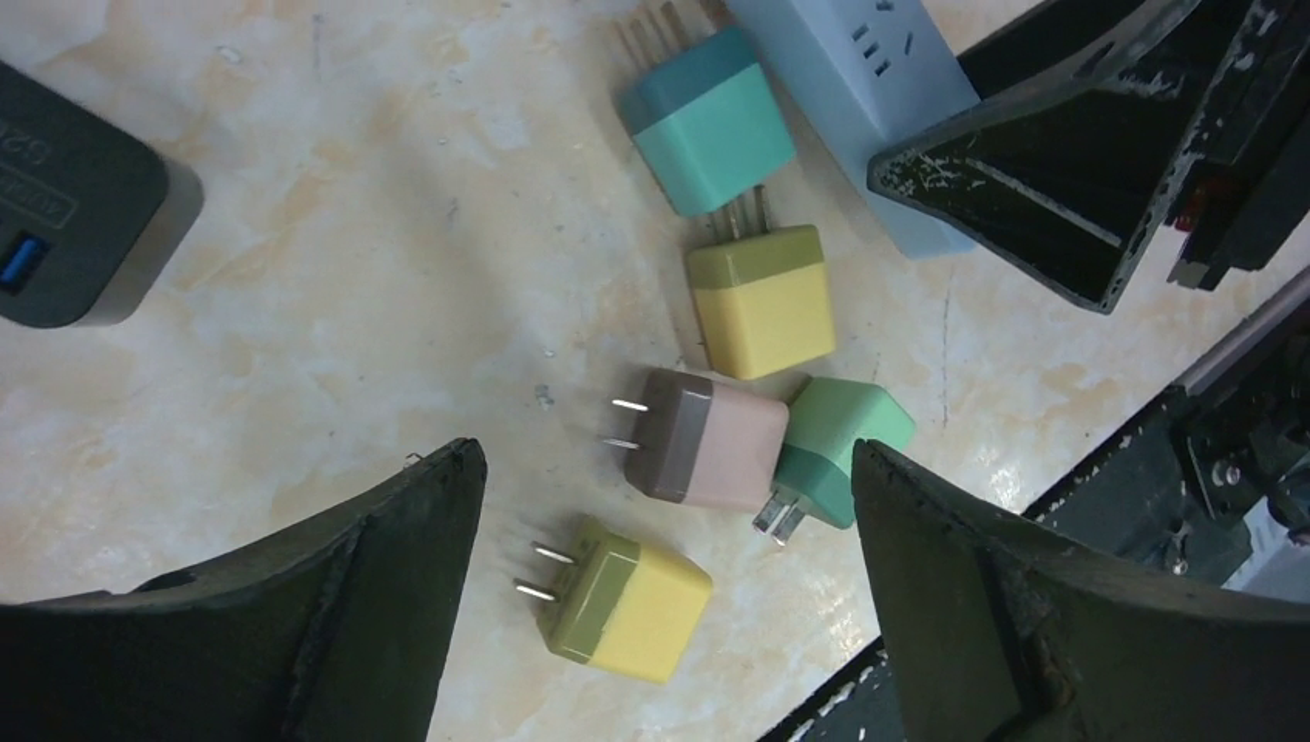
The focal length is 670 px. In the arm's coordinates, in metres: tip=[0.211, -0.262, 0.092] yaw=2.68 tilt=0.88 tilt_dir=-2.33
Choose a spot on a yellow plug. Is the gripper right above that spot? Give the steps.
Yellow plug: at (629, 591)
Going straight down, the gripper lands at: (584, 419)
Error right in the image ~ 0.010 m
Error up in the image ~ -0.051 m
Image right, in the arm's axes = (cos(yaw), sin(yaw)) = (cos(2.68), sin(2.68)) = (-0.895, 0.445)
Image up, in the arm's axes = (-sin(yaw), cos(yaw)) = (-0.445, -0.895)
Move = error right * image right + error up * image up = 0.010 * (-0.895, 0.445) + (-0.051) * (-0.445, -0.895) = (0.014, 0.050) m
New position = tip + move = (0.211, -0.262) + (0.014, 0.050) = (0.225, -0.212) m
Length of the move = sqrt(0.014**2 + 0.050**2) = 0.052 m
Lined up (within 0.02 m)? 0.052 >= 0.02, so no
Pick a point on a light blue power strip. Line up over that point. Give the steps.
Light blue power strip: at (858, 54)
Going straight down, the gripper lands at: (584, 419)
Error right in the image ~ 0.075 m
Error up in the image ~ 0.116 m
Image right, in the arm's axes = (cos(yaw), sin(yaw)) = (cos(2.68), sin(2.68)) = (-0.895, 0.445)
Image up, in the arm's axes = (-sin(yaw), cos(yaw)) = (-0.445, -0.895)
Move = error right * image right + error up * image up = 0.075 * (-0.895, 0.445) + 0.116 * (-0.445, -0.895) = (-0.119, -0.070) m
New position = tip + move = (0.211, -0.262) + (-0.119, -0.070) = (0.092, -0.332) m
Length of the move = sqrt((-0.119)**2 + (-0.070)**2) = 0.138 m
Lined up before the move (within 0.02 m)? 0.138 >= 0.02, so no
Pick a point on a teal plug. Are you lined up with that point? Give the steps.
Teal plug: at (702, 116)
Going straight down, the gripper lands at: (584, 419)
Error right in the image ~ 0.029 m
Error up in the image ~ 0.095 m
Image right, in the arm's axes = (cos(yaw), sin(yaw)) = (cos(2.68), sin(2.68)) = (-0.895, 0.445)
Image up, in the arm's axes = (-sin(yaw), cos(yaw)) = (-0.445, -0.895)
Move = error right * image right + error up * image up = 0.029 * (-0.895, 0.445) + 0.095 * (-0.445, -0.895) = (-0.068, -0.072) m
New position = tip + move = (0.211, -0.262) + (-0.068, -0.072) = (0.143, -0.334) m
Length of the move = sqrt((-0.068)**2 + (-0.072)**2) = 0.099 m
Lined up (within 0.02 m)? 0.099 >= 0.02, so no
